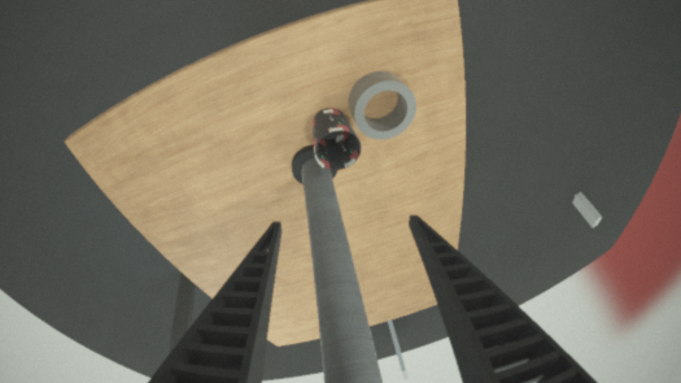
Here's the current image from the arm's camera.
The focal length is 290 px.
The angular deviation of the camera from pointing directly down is 43 degrees.
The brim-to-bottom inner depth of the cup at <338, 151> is 8.4 centimeters.
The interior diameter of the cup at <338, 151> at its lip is 7.2 centimeters.
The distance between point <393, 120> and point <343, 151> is 10.7 centimeters.
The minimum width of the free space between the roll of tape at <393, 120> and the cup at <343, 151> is 0.9 centimeters.
